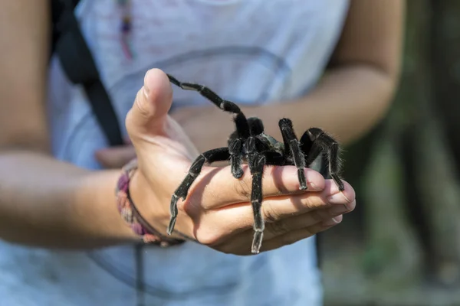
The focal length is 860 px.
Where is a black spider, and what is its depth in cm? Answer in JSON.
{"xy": [259, 154], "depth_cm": 49.1}
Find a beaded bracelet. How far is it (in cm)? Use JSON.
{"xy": [135, 213], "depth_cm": 51.9}
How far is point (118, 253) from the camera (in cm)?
60.8
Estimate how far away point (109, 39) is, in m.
0.597
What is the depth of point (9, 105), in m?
0.562
